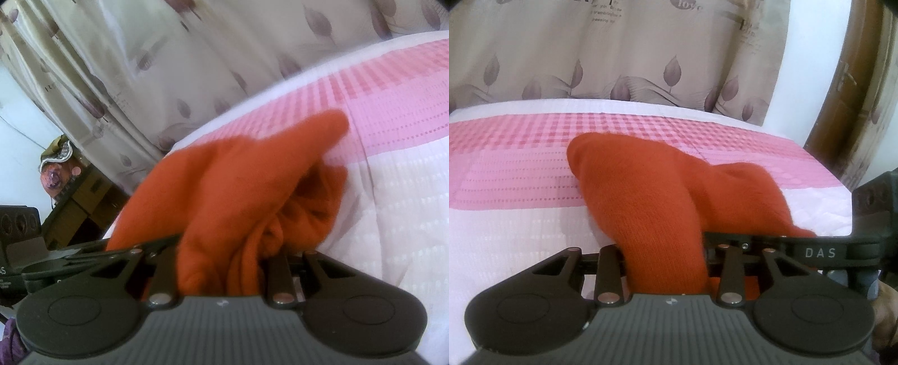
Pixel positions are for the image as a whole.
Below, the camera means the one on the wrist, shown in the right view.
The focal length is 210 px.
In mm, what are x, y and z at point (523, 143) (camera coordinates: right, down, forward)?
(-248, -75, 280)

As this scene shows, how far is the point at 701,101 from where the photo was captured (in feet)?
2.003

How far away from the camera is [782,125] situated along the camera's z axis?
31.79 inches

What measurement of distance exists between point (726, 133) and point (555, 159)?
0.422 metres

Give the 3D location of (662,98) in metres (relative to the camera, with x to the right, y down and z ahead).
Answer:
(-0.031, -0.255, 0.565)

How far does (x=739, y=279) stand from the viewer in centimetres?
7.3

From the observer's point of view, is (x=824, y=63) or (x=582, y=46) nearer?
(x=582, y=46)

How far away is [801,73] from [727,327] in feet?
3.125

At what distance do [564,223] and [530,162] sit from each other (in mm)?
131

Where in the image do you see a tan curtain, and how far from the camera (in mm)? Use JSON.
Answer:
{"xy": [617, 56], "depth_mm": 434}

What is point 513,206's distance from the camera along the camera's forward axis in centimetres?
18.0

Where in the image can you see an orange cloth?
(645,196)

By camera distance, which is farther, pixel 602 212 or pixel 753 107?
pixel 753 107

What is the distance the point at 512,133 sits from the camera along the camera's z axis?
0.294 metres

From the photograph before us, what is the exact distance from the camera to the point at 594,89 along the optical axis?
463 millimetres

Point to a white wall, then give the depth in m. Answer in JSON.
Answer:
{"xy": [811, 70], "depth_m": 0.661}

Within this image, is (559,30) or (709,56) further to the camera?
(709,56)

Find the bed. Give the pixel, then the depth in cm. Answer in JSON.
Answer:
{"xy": [519, 224], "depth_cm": 16.7}

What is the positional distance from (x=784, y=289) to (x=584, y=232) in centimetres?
17.6

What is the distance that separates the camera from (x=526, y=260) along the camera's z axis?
0.469 ft

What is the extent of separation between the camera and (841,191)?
45.8 centimetres
